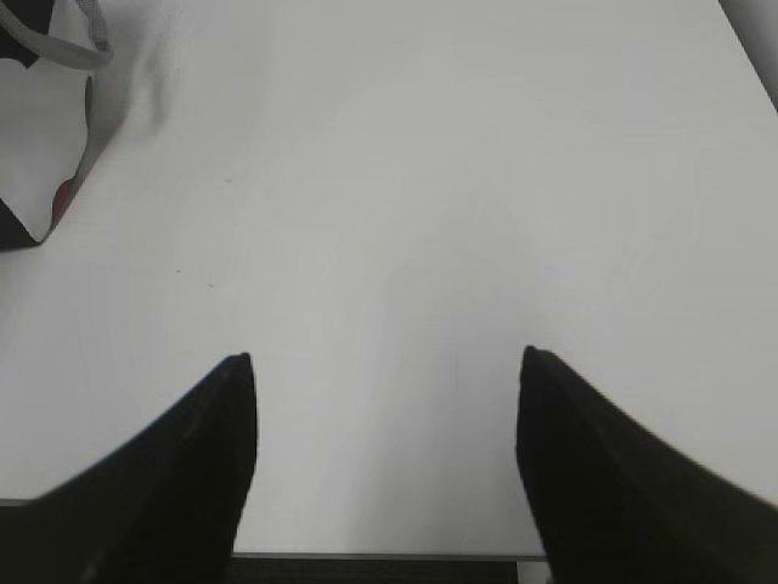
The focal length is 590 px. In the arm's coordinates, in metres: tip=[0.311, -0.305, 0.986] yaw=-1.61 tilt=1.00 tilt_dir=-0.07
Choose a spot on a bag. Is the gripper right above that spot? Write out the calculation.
Bag: at (46, 72)
Spot straight below the gripper: (362, 554)
Error right in the image ≈ -0.215 m
Error up in the image ≈ 0.293 m
Image right, in the arm's axes = (cos(yaw), sin(yaw)) = (cos(-1.61), sin(-1.61)) = (-0.039, -0.999)
Image up, in the arm's axes = (-sin(yaw), cos(yaw)) = (0.999, -0.039)
Move = error right × image right + error up × image up = -0.215 × (-0.039, -0.999) + 0.293 × (0.999, -0.039) = (0.301, 0.203) m
Goal = tip + move = (0.311, -0.305) + (0.301, 0.203) = (0.612, -0.102) m
Length of the move = √(0.301² + 0.203²) = 0.363 m
Lined up (within 0.02 m)? 0.363 ≥ 0.02, so no
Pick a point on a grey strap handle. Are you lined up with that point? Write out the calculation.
Grey strap handle: at (61, 51)
Spot straight below the gripper: (362, 554)
Error right in the image ≈ -0.196 m
Error up in the image ≈ 0.290 m
Image right, in the arm's axes = (cos(yaw), sin(yaw)) = (cos(-1.61), sin(-1.61)) = (-0.039, -0.999)
Image up, in the arm's axes = (-sin(yaw), cos(yaw)) = (0.999, -0.039)
Move = error right × image right + error up × image up = -0.196 × (-0.039, -0.999) + 0.290 × (0.999, -0.039) = (0.297, 0.184) m
Goal = tip + move = (0.311, -0.305) + (0.297, 0.184) = (0.608, -0.121) m
Length of the move = √(0.297² + 0.184²) = 0.349 m
Lined up (within 0.02 m)? 0.349 ≥ 0.02, so no
